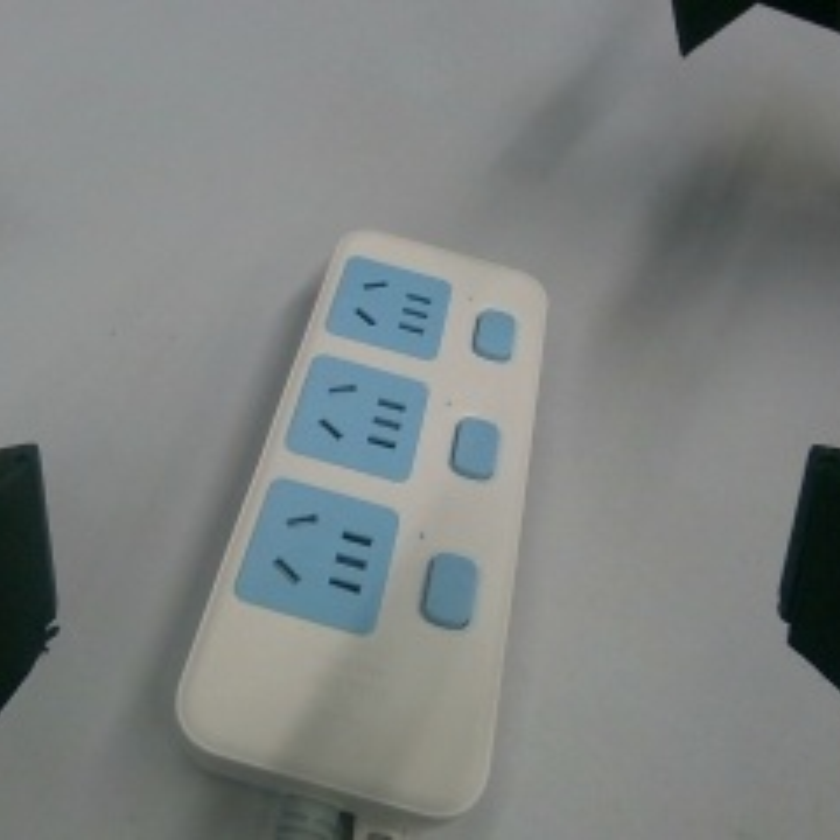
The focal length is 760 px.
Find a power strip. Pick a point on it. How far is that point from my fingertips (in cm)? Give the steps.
Where the fingertips would meet: at (411, 470), depth ≈ 11.4 cm
Power strip: at (337, 694), depth ≈ 17.0 cm
Ahead = object depth - fingertip depth = 17.0 - 11.4 = 5.6 cm
Right of the fingertips ≈ -1.2 cm
Down from the fingertips ≈ 5.4 cm
Total distance = sqrt(ahead^2 + right^2 + down^2) = sqrt(5.6^2 + (-1.2)^2 + 5.4^2) = 7.9 cm
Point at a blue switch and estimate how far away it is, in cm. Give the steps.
Pixel: (453, 582)
Edge pixels: (444, 628), (456, 555)
Size in the image = sqrt((456 - 444)^2 + (628 - 555)^2) = 74 px
True size ≈ 1.8 cm
Distance = focal length * true size / size in the image = 760 * 1.8 / 74 = 18.5 cm
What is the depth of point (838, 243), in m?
0.325
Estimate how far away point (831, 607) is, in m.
0.073
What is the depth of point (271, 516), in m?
0.190
